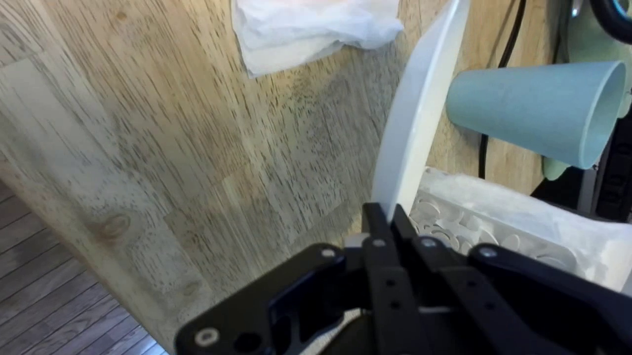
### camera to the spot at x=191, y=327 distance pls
8.8 centimetres

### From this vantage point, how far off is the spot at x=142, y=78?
18.0 centimetres

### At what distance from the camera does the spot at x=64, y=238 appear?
18.0 centimetres

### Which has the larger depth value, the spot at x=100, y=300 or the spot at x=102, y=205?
The spot at x=100, y=300

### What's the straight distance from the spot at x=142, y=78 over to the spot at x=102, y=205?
6.8 centimetres

